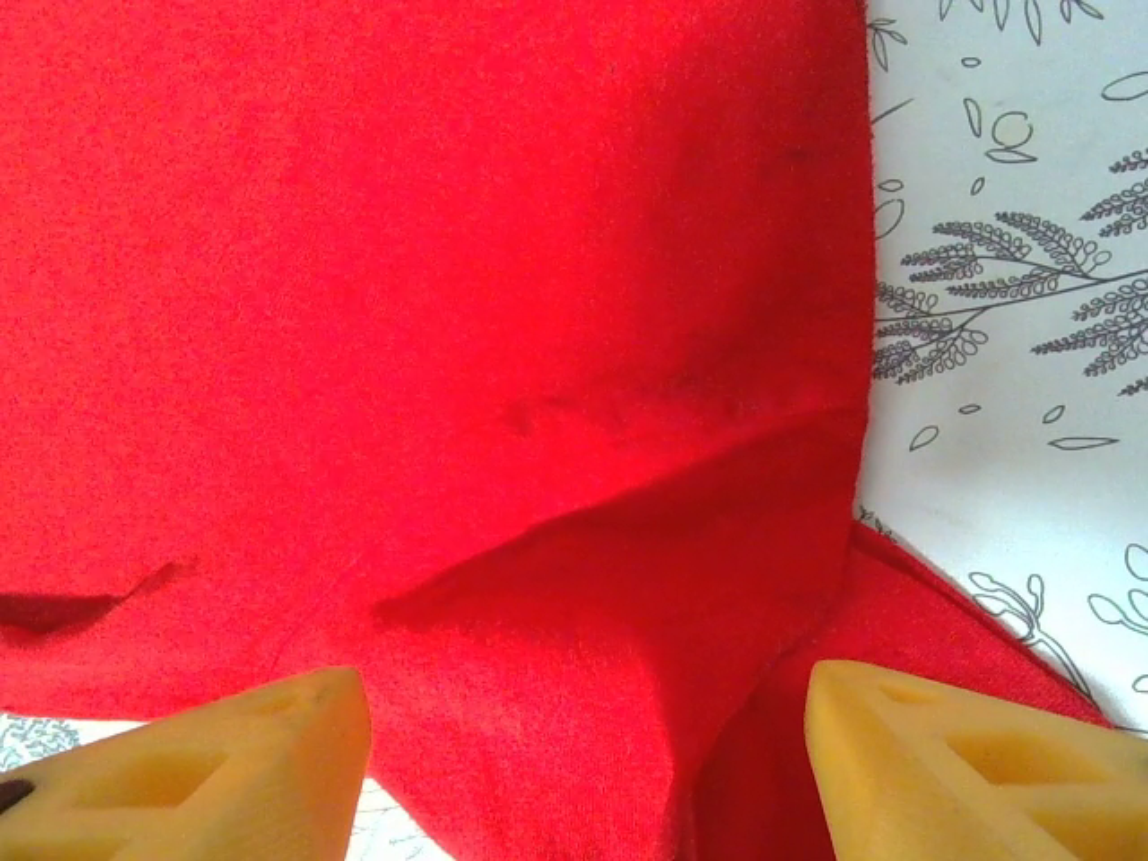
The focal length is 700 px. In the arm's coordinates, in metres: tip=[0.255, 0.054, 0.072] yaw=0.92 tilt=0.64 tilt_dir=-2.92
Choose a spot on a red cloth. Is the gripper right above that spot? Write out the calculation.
Red cloth: at (404, 286)
Going straight down, the gripper lands at: (718, 595)
Gap right in the picture ≈ -0.083 m
Gap up in the picture ≈ 0.069 m
Picture right, in the arm's axes = (cos(yaw), sin(yaw)) = (cos(0.92), sin(0.92)) = (0.606, 0.796)
Picture up, in the arm's axes = (-sin(yaw), cos(yaw)) = (-0.796, 0.606)
Move = gap right × picture right + gap up × picture up = -0.083 × (0.606, 0.796) + 0.069 × (-0.796, 0.606) = (-0.105, -0.024) m
Target = tip + move = (0.255, 0.054) + (-0.105, -0.024) = (0.150, 0.030) m
Distance to move = √((-0.105)² + (-0.024)²) = 0.108 m
Lined up (within 0.02 m)? 0.108 ≥ 0.02, so no
